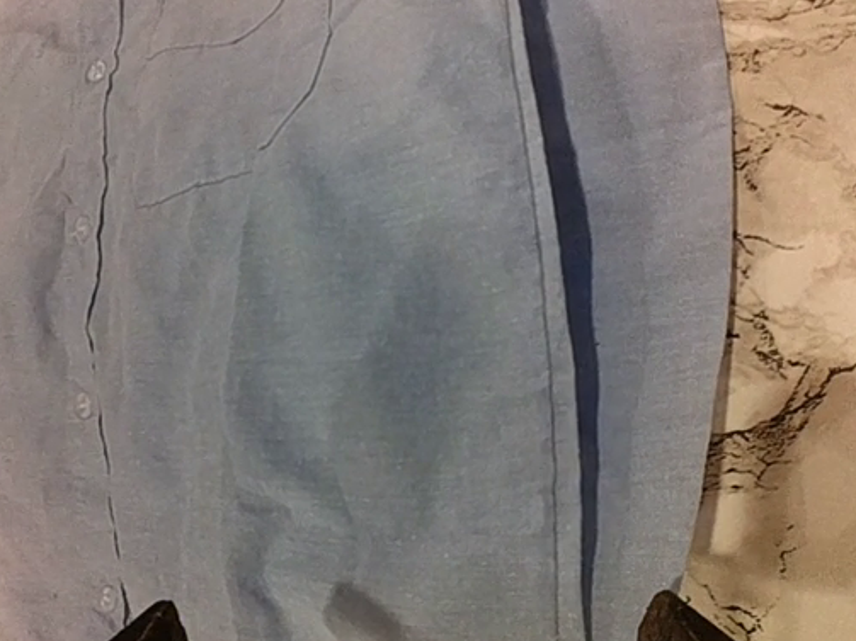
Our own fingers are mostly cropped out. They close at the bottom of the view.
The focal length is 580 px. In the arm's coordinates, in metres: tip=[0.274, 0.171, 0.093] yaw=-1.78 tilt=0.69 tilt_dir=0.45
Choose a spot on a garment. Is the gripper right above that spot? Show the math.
Garment: at (230, 344)
Where the gripper would land: (500, 564)
Offset right in the picture ~ -0.091 m
Offset up in the picture ~ 0.061 m
Picture right, in the arm's axes = (cos(yaw), sin(yaw)) = (cos(-1.78), sin(-1.78)) = (-0.208, -0.978)
Picture up, in the arm's axes = (-sin(yaw), cos(yaw)) = (0.978, -0.208)
Move = offset right * picture right + offset up * picture up = -0.091 * (-0.208, -0.978) + 0.061 * (0.978, -0.208) = (0.079, 0.076) m
Target = tip + move = (0.274, 0.171) + (0.079, 0.076) = (0.353, 0.247) m
Distance to move = sqrt(0.079**2 + 0.076**2) = 0.110 m
Lined up (within 0.02 m)? 0.110 >= 0.02, so no
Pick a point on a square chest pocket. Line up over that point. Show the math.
Square chest pocket: at (242, 29)
Where the gripper would land: (500, 564)
Offset right in the picture ~ -0.107 m
Offset up in the picture ~ 0.196 m
Picture right, in the arm's axes = (cos(yaw), sin(yaw)) = (cos(-1.78), sin(-1.78)) = (-0.208, -0.978)
Picture up, in the arm's axes = (-sin(yaw), cos(yaw)) = (0.978, -0.208)
Move = offset right * picture right + offset up * picture up = -0.107 * (-0.208, -0.978) + 0.196 * (0.978, -0.208) = (0.214, 0.064) m
Target = tip + move = (0.274, 0.171) + (0.214, 0.064) = (0.488, 0.235) m
Distance to move = sqrt(0.214**2 + 0.064**2) = 0.223 m
Lined up before moving (within 0.02 m)? 0.223 >= 0.02, so no
